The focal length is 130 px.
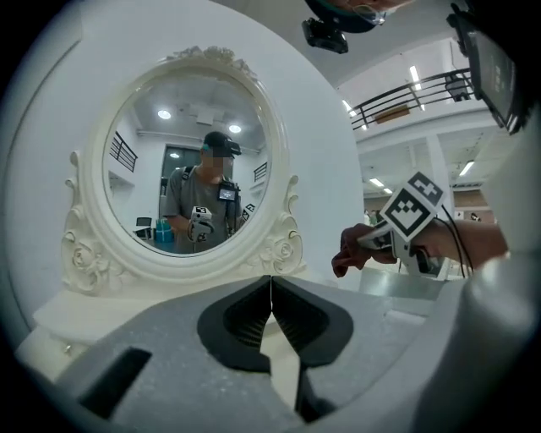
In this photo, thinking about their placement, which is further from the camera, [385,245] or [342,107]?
[342,107]

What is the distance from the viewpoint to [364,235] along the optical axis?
244mm

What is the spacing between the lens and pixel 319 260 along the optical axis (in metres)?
0.497

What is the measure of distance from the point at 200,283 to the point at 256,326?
234 mm

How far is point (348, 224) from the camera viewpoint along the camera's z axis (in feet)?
2.118

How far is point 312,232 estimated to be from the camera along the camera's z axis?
1.545 feet

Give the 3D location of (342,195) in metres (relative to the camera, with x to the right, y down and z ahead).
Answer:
(0.377, -0.093, 0.611)

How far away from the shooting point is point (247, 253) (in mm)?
302

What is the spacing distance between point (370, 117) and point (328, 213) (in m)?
3.516

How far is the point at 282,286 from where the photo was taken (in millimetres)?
86

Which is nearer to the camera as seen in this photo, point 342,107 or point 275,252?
point 275,252

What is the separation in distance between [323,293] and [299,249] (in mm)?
339

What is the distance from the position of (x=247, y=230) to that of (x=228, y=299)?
240mm

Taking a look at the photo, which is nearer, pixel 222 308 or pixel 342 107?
pixel 222 308

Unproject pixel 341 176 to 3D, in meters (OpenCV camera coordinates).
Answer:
(0.374, -0.198, 0.612)

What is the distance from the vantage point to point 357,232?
0.267 m

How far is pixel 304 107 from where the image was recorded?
0.464 meters
